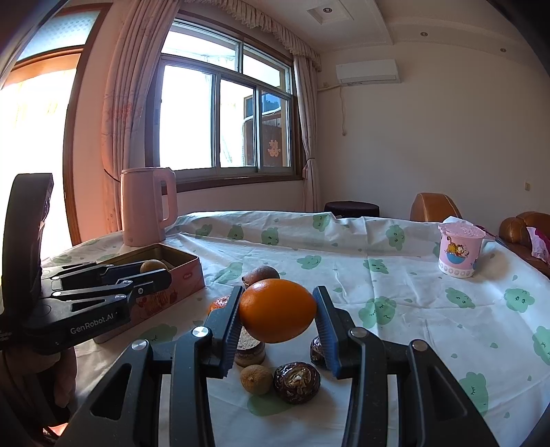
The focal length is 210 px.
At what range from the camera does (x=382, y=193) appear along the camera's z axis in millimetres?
2227

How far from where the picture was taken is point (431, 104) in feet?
5.078

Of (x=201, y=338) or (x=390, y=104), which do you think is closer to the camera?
(x=201, y=338)

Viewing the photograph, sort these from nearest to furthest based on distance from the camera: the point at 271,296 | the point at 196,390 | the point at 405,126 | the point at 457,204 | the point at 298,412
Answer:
1. the point at 196,390
2. the point at 271,296
3. the point at 298,412
4. the point at 457,204
5. the point at 405,126

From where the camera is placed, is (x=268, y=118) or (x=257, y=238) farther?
(x=268, y=118)

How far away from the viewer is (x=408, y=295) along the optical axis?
251 mm

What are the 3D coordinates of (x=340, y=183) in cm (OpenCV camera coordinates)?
(78.4, -66.8, 250.4)

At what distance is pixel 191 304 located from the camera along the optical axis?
0.844 feet

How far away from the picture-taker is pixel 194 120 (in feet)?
4.448

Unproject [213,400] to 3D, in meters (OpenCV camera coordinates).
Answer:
(-0.051, 0.130, 0.126)

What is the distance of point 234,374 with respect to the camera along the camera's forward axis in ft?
0.509

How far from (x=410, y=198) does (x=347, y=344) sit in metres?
2.516

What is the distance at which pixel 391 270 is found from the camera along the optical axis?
333mm

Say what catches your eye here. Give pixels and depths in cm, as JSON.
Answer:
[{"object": "small longan", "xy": [256, 378], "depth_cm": 13.1}]

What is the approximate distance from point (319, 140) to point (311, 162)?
429 millimetres

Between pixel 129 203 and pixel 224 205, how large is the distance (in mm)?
1173

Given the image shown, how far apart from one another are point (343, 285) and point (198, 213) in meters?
0.486

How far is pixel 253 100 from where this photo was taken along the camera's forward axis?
5.858 ft
